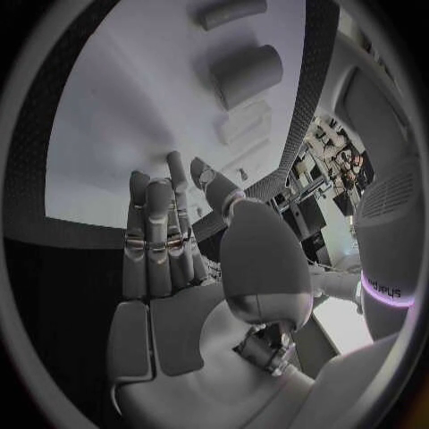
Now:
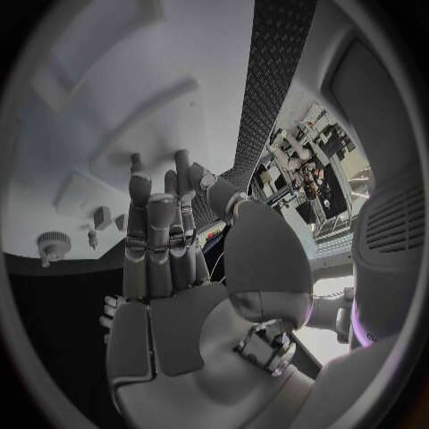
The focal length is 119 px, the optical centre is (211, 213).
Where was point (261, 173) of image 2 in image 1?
[297, 164]
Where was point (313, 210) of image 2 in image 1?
[350, 201]
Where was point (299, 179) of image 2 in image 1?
[336, 167]
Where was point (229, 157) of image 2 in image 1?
[276, 163]
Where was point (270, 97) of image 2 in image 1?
[300, 130]
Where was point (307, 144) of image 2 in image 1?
[342, 130]
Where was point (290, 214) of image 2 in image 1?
[327, 206]
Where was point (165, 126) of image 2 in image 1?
[255, 156]
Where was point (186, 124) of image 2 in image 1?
[262, 154]
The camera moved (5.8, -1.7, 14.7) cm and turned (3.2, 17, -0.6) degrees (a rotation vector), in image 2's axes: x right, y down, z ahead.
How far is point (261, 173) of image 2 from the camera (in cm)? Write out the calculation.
Same point in image 1: (297, 164)
Lens distortion: too large to triangulate
Depth ≈ 120.2 cm
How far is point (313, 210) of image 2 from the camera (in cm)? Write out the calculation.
Same point in image 1: (350, 201)
Lens distortion: too large to triangulate
Depth ≈ 221.7 cm
